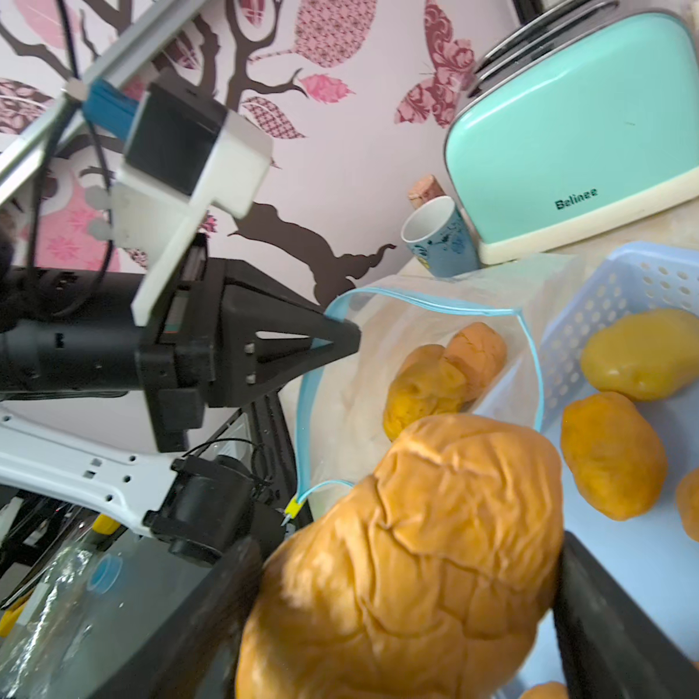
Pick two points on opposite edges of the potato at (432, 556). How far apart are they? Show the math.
Actual size ≈ 6.2 cm
Opposite edges: (272, 556), (559, 556)
Size in the image = 559 - 272 = 287 px
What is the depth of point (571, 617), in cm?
7.9
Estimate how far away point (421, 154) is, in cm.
68.5
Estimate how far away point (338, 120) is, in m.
0.611
